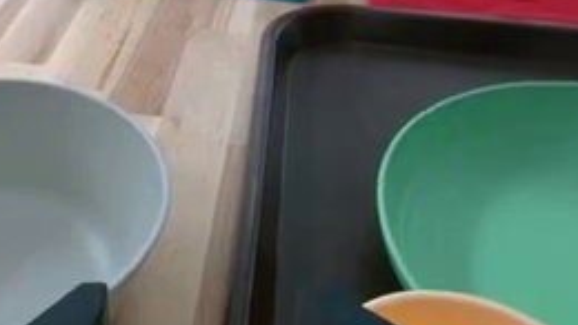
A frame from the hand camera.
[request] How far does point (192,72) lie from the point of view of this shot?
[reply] 502 mm.
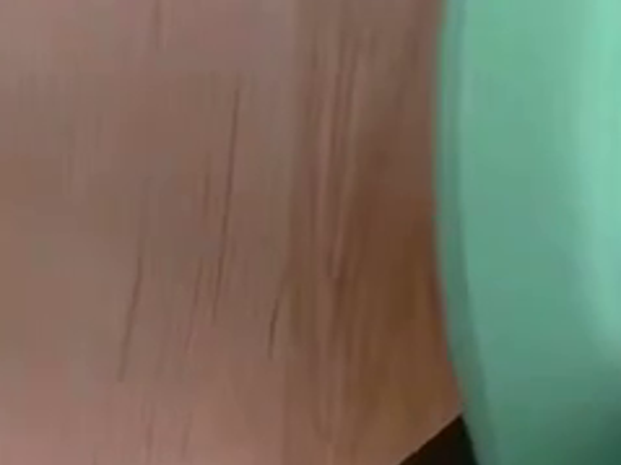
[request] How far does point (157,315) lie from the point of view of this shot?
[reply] 131 mm.
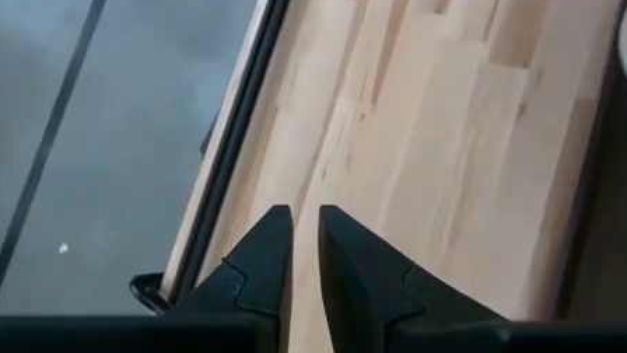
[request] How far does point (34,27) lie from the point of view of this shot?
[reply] 1937 mm.
